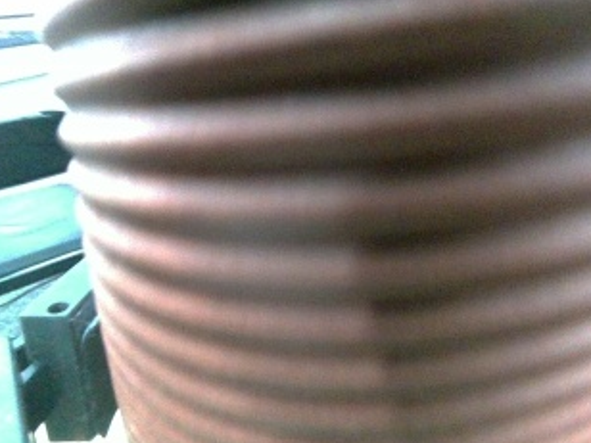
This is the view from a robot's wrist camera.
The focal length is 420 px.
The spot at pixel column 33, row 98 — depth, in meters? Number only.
1.364

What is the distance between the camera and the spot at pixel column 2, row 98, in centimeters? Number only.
129.3

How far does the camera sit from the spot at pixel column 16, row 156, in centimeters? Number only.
83.1

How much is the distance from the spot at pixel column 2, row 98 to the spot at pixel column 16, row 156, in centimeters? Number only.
63.9

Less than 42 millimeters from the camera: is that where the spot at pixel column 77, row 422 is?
no

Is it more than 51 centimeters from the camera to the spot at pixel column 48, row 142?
yes

